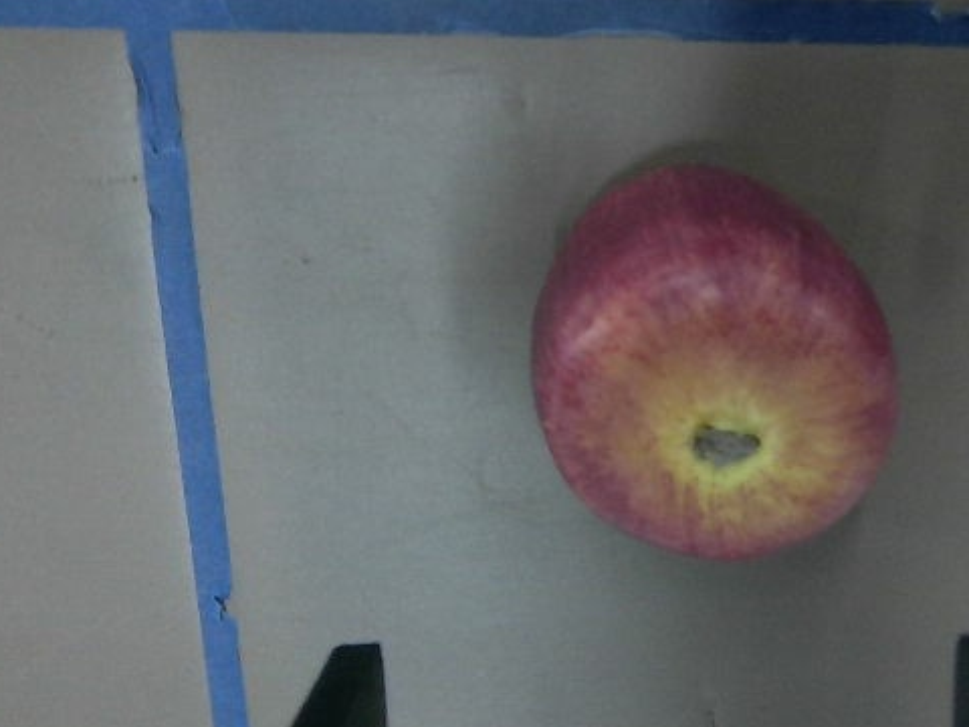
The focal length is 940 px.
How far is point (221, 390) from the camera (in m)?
0.23
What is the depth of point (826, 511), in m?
0.18
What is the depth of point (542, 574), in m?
0.25
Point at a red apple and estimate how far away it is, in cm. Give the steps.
Position in the image: (713, 362)
Edges: (545, 283), (884, 453)
Size in pixels = √((884 - 545)² + (453 - 283)²) = 379 px
Physical size ≈ 7.4 cm
Depth = focal length · physical size / size in pixels = 940 · 7.4 / 379 = 18.4 cm
